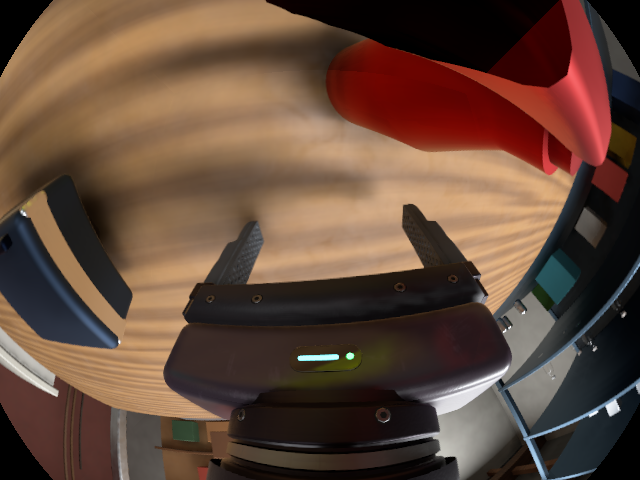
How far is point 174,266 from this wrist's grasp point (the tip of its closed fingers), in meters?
0.150

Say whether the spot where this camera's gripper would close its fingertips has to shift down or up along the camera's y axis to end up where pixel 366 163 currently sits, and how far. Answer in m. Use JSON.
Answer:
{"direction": "up", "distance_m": 0.049}

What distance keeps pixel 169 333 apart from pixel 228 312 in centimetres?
25.7

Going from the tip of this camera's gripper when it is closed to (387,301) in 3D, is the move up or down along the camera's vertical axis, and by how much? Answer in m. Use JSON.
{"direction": "down", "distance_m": 0.032}

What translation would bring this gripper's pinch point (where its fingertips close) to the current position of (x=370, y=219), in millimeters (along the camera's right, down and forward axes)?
(40, -7, 38)

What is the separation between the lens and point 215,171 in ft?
0.445

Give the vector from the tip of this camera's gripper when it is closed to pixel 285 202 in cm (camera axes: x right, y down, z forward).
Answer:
(-3.5, -1.7, 0.4)

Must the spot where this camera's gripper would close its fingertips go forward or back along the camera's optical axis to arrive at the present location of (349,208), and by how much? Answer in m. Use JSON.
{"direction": "forward", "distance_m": 0.024}

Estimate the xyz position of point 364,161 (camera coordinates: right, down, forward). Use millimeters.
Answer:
(36, -63, 163)

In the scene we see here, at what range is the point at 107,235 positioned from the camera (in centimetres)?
12.9

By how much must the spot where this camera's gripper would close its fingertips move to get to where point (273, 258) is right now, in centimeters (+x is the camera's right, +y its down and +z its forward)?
(-5.1, 3.0, 3.5)

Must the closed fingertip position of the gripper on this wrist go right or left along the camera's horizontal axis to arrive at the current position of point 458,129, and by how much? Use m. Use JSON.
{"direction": "right", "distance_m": 0.039}

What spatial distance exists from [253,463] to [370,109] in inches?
5.01

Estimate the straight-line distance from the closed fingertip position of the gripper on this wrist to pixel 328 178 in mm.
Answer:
35

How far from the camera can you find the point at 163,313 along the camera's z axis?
0.203m

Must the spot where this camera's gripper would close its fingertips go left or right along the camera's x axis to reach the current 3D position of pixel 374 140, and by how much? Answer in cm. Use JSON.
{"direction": "right", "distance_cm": 3.5}

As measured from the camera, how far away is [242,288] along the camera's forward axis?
0.079 m

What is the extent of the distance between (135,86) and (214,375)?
0.555 feet

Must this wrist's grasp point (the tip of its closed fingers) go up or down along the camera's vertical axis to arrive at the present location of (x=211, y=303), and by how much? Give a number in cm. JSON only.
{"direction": "down", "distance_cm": 3.7}

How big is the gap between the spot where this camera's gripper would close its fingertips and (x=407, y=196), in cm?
8.9
